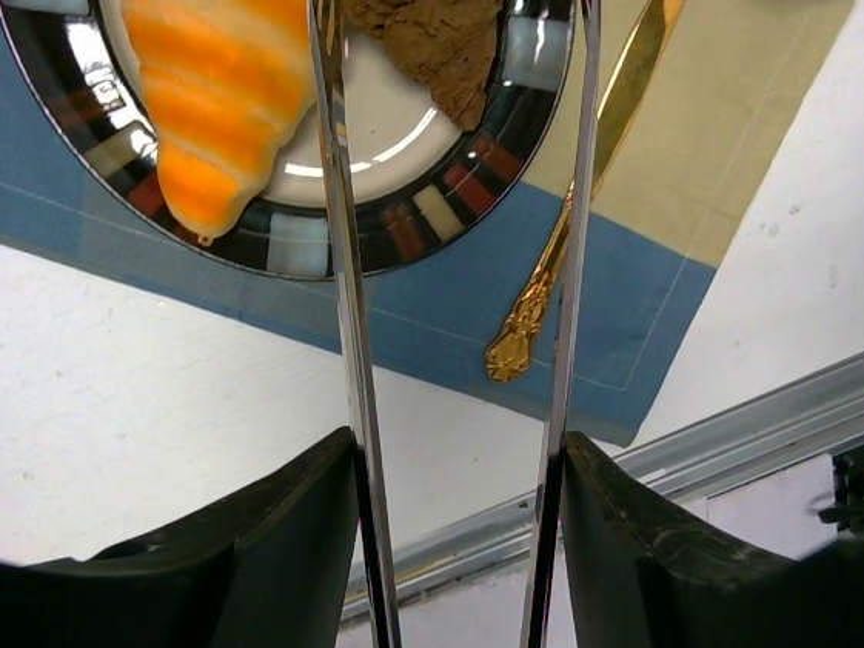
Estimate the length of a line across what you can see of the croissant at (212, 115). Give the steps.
True size ≈ 5.9 cm
Edges: (152, 122), (310, 105)
Size in the image = sqrt((310 - 152)^2 + (122 - 105)^2) = 159 px
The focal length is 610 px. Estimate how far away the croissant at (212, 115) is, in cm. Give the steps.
Distance = focal length * true size / size in the image = 610 * 5.9 / 159 = 22.6 cm
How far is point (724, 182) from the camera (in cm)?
32.0
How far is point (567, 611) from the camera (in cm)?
41.1
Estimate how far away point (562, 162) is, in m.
0.301
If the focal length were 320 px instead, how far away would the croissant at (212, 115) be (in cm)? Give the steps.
Distance = focal length * true size / size in the image = 320 * 5.9 / 159 = 11.9 cm
